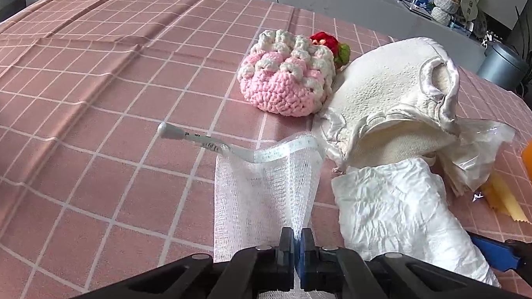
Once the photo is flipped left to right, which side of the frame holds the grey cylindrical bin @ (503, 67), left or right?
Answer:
Left.
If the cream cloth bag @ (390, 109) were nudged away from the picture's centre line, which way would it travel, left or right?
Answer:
Right.
